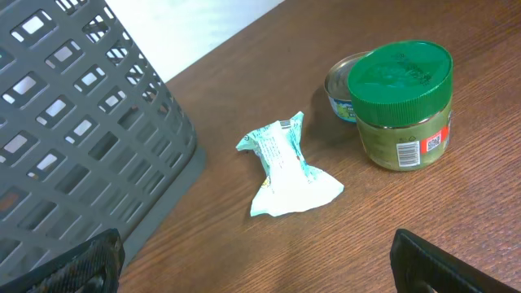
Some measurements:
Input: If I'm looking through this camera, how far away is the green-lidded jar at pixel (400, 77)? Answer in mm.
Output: Its depth is about 180 mm.
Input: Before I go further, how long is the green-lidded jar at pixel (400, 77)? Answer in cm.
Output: 10.0 cm or so.
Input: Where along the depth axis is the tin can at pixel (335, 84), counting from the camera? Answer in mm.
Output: About 285 mm.
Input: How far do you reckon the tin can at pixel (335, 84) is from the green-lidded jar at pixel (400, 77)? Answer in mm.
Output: The distance is about 108 mm.
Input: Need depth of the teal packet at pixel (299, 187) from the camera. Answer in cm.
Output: The teal packet at pixel (299, 187) sits about 22.4 cm away.
